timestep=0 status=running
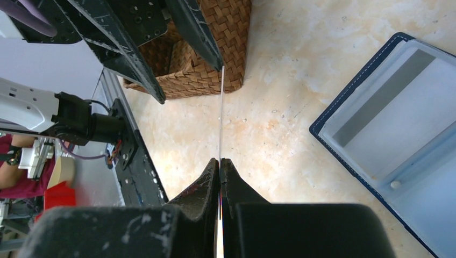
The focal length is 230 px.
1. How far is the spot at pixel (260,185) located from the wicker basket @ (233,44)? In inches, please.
6.6 in.
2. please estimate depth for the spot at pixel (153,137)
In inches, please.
17.2 in.
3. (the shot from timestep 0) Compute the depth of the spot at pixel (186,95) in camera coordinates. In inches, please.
14.0 in.
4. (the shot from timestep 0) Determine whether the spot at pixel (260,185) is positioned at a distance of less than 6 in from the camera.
No.
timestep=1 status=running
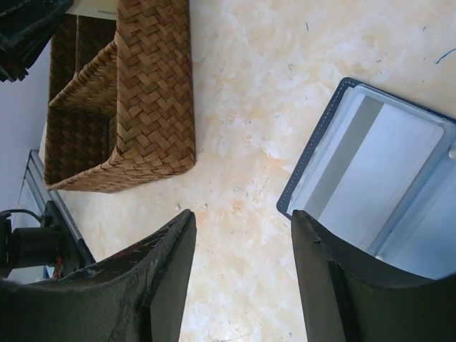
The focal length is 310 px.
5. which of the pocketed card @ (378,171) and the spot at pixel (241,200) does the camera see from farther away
The spot at pixel (241,200).
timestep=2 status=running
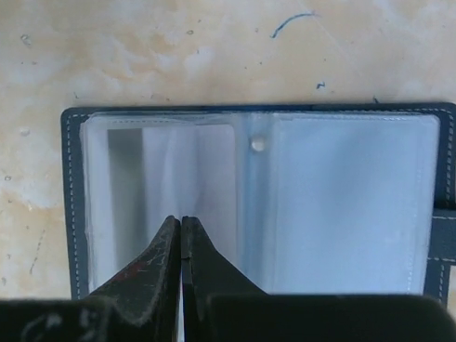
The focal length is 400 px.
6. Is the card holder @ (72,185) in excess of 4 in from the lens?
Yes.
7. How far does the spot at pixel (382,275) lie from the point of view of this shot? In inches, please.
6.7 in.
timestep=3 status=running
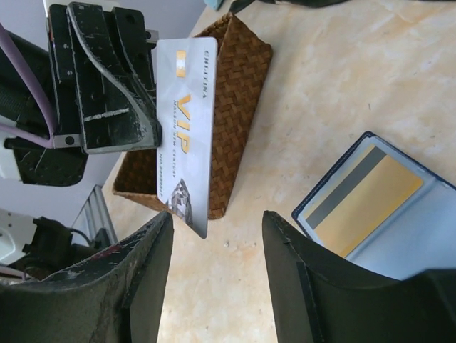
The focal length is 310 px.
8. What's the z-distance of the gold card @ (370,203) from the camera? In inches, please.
9.3 in.
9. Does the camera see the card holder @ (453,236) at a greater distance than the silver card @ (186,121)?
Yes.
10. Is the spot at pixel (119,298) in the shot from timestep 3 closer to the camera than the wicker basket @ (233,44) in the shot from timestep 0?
Yes.
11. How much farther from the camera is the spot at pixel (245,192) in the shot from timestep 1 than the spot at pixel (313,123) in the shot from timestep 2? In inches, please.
3.7 in.
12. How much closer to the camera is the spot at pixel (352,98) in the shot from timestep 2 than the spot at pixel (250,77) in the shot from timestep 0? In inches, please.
4.8 in.
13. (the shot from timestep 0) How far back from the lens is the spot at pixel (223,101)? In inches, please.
12.4 in.
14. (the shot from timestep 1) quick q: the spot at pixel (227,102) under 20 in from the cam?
Yes.
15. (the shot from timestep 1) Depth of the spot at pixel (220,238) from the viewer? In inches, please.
10.8 in.
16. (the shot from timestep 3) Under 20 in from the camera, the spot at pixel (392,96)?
Yes.
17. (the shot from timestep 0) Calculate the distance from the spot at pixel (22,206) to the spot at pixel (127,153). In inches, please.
140.0 in.
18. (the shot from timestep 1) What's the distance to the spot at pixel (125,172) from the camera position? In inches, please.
11.8 in.
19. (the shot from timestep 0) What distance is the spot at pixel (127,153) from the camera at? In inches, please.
19.2 in.
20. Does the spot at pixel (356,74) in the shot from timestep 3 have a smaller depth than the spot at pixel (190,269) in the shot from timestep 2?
No.
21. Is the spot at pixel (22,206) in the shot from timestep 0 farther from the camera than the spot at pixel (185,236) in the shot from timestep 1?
Yes.
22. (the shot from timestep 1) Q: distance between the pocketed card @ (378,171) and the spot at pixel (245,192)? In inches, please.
4.5 in.
